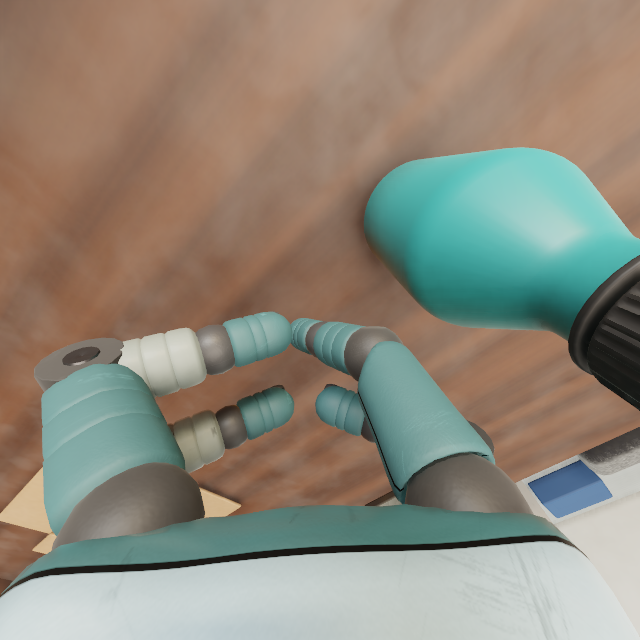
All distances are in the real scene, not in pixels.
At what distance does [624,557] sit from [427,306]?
10.245 feet

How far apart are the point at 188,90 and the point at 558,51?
0.164 metres

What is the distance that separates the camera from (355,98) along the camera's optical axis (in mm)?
118

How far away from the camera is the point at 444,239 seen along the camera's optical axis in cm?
7.1

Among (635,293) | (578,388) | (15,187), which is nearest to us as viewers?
(635,293)

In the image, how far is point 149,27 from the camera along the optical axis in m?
0.103

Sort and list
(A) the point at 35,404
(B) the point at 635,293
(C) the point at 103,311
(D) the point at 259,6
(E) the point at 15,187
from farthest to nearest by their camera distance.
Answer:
1. (A) the point at 35,404
2. (C) the point at 103,311
3. (E) the point at 15,187
4. (D) the point at 259,6
5. (B) the point at 635,293

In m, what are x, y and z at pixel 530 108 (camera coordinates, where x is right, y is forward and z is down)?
(0.101, 0.124, -0.102)

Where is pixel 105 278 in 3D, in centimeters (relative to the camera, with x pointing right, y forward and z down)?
(-12.6, 15.1, -2.4)

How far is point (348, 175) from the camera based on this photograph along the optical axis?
133 mm

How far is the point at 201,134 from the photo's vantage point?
0.397ft

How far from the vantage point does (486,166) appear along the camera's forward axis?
0.222ft

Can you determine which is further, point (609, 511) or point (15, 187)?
point (609, 511)

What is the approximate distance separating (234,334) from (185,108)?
111 mm

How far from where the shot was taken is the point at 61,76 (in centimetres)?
10.9

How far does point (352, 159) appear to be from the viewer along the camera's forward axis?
130 millimetres

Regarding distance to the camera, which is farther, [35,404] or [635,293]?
[35,404]

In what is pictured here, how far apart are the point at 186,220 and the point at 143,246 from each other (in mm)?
30

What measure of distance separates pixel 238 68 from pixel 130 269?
0.379 ft

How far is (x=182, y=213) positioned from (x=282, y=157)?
0.060 meters

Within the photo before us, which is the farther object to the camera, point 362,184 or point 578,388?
point 578,388

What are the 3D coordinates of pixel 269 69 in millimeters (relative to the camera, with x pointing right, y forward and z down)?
(-22, 111, -108)

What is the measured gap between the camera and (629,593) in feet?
5.511
